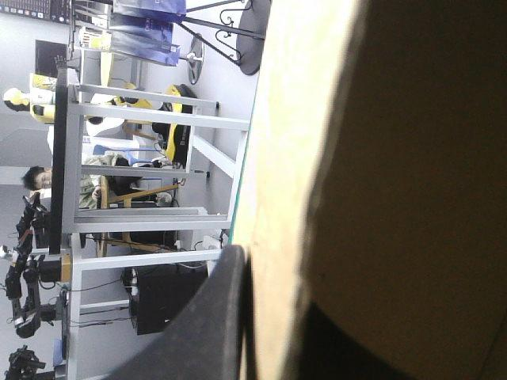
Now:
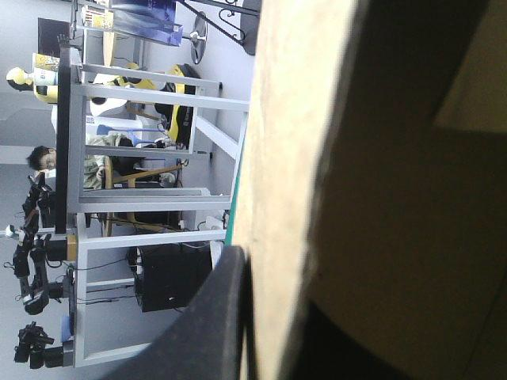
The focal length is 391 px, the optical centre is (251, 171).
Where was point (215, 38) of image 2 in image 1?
[211, 58]
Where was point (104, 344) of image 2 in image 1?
[97, 369]
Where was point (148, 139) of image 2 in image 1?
[145, 159]
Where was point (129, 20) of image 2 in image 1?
[127, 41]
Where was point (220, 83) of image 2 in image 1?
[217, 103]
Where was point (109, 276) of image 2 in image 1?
[104, 298]
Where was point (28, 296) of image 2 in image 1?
[20, 319]
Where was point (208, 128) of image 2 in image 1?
[205, 147]
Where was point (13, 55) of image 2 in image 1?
[11, 76]
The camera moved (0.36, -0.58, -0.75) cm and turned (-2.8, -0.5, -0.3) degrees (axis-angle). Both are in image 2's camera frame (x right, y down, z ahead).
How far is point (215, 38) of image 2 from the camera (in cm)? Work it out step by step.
Match in image 1: (211, 58)
Lens distortion: small
Without the rotation = (211, 58) rotated by (2.8, 0.5, 0.3) degrees = (215, 37)
Shift in y = 37 - 38 = -1 px, too small to triangulate
Estimated depth: about 418.5 cm
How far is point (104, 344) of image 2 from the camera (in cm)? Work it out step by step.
Match in image 1: (97, 369)
Lens distortion: small
Without the rotation = (97, 369) rotated by (2.8, 0.5, 0.3) degrees = (103, 344)
Shift in x = 103 - 104 = -1 px, too small to triangulate
Estimated depth: about 332.2 cm
